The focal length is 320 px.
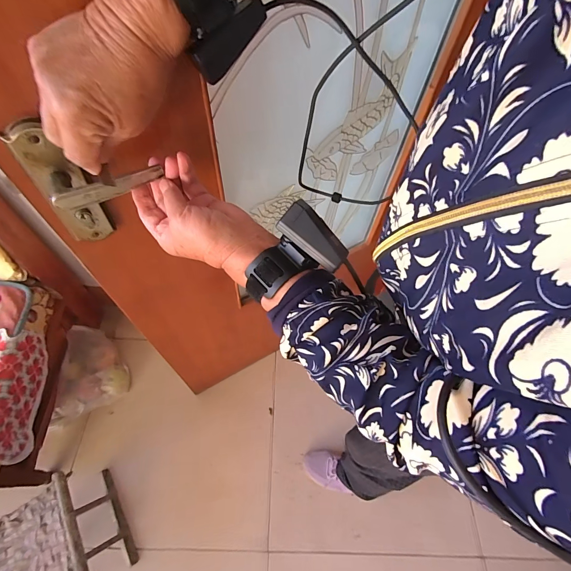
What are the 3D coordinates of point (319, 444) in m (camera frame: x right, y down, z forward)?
(0.114, 0.527, 1.049)

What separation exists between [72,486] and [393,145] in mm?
1260

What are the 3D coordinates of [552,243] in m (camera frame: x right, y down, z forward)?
(0.120, -0.019, 0.142)

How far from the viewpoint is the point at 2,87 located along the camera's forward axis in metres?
0.257

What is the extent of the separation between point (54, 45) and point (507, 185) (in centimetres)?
29.3

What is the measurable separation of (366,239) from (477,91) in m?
0.727

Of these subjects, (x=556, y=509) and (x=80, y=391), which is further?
(x=80, y=391)

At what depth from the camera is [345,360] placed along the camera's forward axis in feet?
0.800

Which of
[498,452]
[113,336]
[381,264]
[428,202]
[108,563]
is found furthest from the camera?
[113,336]

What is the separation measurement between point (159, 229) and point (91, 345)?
3.160ft

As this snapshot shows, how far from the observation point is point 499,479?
16.1cm

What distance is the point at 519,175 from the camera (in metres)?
0.149

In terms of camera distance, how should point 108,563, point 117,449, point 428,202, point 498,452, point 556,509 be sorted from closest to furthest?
point 556,509, point 498,452, point 428,202, point 108,563, point 117,449

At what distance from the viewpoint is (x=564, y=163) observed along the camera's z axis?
0.136 meters

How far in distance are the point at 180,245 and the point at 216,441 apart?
934 millimetres

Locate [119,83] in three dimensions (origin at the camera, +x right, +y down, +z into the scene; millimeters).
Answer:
(-113, -138, 216)

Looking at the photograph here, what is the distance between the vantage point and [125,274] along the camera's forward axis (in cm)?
47.7

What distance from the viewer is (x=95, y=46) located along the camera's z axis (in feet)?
0.690

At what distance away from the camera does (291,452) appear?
3.418ft

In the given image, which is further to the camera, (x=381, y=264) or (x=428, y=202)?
(x=381, y=264)

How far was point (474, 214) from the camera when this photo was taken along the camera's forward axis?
0.168 metres

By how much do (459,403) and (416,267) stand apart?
0.086m

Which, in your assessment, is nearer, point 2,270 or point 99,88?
point 99,88
